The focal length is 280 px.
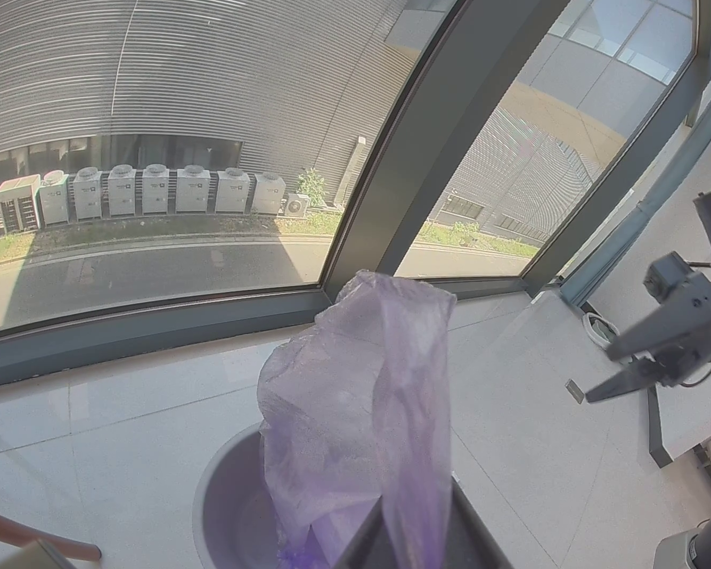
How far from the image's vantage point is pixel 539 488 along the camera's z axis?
1.742 ft

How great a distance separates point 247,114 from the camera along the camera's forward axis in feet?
1.47

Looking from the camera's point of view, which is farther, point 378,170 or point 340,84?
point 378,170

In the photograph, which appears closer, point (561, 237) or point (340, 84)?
point (340, 84)

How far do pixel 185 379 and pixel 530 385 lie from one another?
1.11m

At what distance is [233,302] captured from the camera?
0.65 m

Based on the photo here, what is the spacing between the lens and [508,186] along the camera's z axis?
94.0 cm

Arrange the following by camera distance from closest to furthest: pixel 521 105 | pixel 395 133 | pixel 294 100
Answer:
1. pixel 294 100
2. pixel 395 133
3. pixel 521 105

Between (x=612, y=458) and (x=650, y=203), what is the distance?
1.94 metres

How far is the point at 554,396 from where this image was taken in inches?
34.97

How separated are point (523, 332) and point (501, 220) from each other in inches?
22.35

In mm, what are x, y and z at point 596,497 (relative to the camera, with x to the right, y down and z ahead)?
(797, 710, 528)

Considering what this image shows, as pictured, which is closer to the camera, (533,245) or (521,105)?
(521,105)

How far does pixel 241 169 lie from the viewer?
0.51 meters

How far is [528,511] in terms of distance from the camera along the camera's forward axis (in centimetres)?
47.0

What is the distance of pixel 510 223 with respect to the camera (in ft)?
3.71

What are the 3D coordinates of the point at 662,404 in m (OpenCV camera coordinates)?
(2.156, 0.772, 1.075)

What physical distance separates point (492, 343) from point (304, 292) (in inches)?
30.08

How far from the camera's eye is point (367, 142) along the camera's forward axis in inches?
23.00

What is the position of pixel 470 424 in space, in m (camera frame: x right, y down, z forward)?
(0.309, 0.385, 0.653)

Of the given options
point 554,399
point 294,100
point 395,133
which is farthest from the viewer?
point 554,399

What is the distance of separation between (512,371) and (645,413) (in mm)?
1496

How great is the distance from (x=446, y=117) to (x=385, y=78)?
0.519 ft
